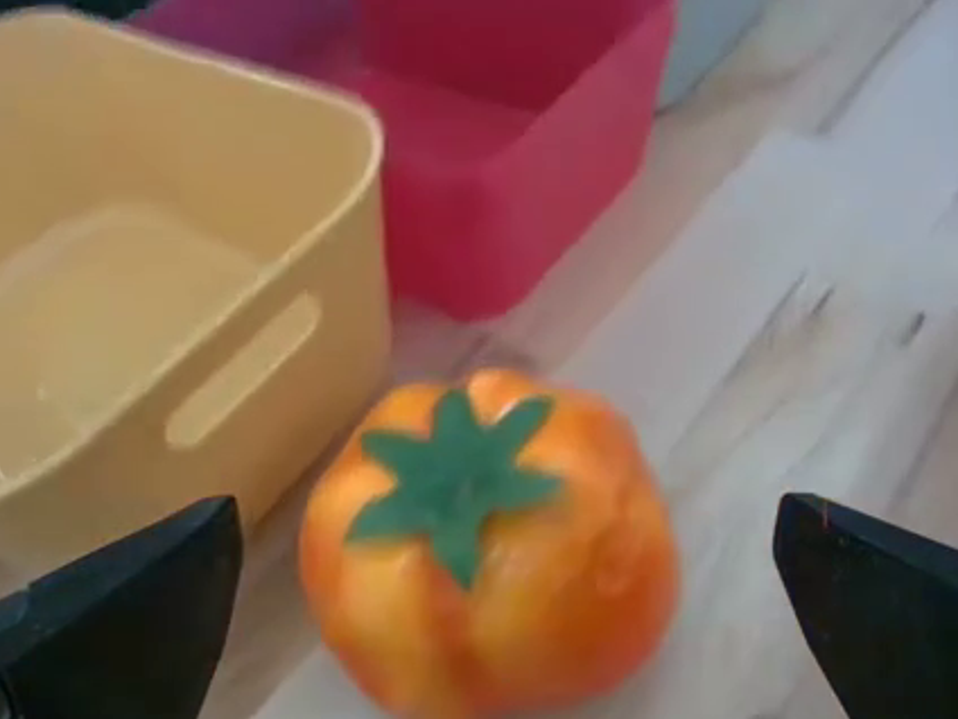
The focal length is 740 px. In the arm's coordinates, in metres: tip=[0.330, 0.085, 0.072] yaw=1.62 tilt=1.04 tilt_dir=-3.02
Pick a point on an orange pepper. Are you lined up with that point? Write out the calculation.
Orange pepper: at (489, 546)
Going straight down, the gripper lands at: (517, 605)
Error right in the picture ≈ -0.004 m
Error up in the picture ≈ 0.009 m
Picture right, in the arm's axes = (cos(yaw), sin(yaw)) = (cos(1.62), sin(1.62)) = (-0.049, 0.999)
Picture up, in the arm's axes = (-sin(yaw), cos(yaw)) = (-0.999, -0.049)
Move = error right * picture right + error up * picture up = -0.004 * (-0.049, 0.999) + 0.009 * (-0.999, -0.049) = (-0.009, -0.004) m
New position = tip + move = (0.330, 0.085) + (-0.009, -0.004) = (0.321, 0.081) m
Distance to move = sqrt((-0.009)^2 + (-0.004)^2) = 0.010 m
Lined up (within 0.02 m)? 0.010 < 0.02, so yes
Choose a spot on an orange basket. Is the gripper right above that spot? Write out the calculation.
Orange basket: at (50, 331)
Going straight down, the gripper lands at: (517, 605)
Error right in the picture ≈ -0.169 m
Error up in the picture ≈ 0.141 m
Picture right, in the arm's axes = (cos(yaw), sin(yaw)) = (cos(1.62), sin(1.62)) = (-0.049, 0.999)
Picture up, in the arm's axes = (-sin(yaw), cos(yaw)) = (-0.999, -0.049)
Move = error right * picture right + error up * picture up = -0.169 * (-0.049, 0.999) + 0.141 * (-0.999, -0.049) = (-0.133, -0.176) m
New position = tip + move = (0.330, 0.085) + (-0.133, -0.176) = (0.197, -0.091) m
Distance to move = sqrt((-0.133)^2 + (-0.176)^2) = 0.221 m
Lined up (within 0.02 m)? 0.221 >= 0.02, so no
